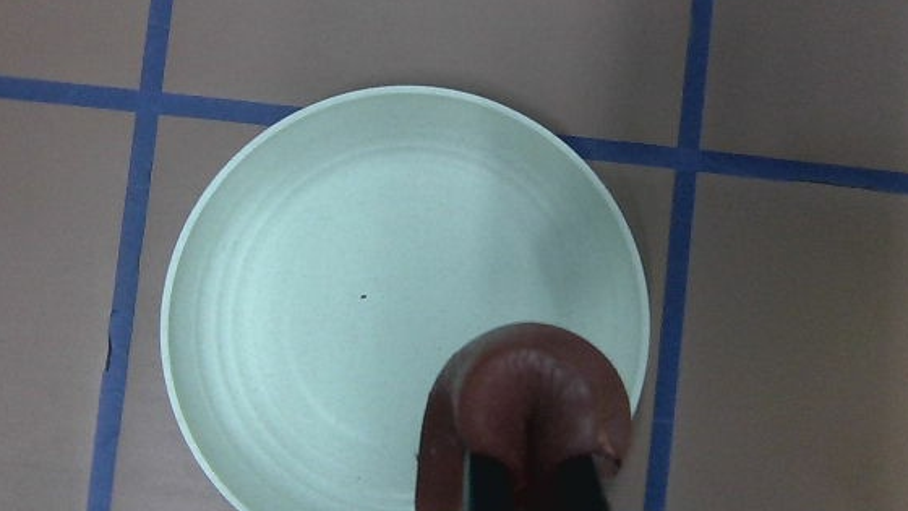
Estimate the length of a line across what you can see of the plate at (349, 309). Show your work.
Physical span: about 19.8 cm
Edges: (183, 437), (597, 178)
Span in pixels = sqrt((597 - 183)^2 + (437 - 178)^2) = 488 px
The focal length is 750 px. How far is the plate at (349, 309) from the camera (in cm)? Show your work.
Depth = focal length * physical span / span in pixels = 750 * 19.8 / 488 = 30.4 cm
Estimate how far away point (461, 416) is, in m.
0.16
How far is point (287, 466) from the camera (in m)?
0.32
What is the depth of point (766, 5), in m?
0.34
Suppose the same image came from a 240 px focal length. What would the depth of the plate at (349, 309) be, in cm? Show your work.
Depth = focal length * physical span / span in pixels = 240 * 19.8 / 488 = 9.7 cm
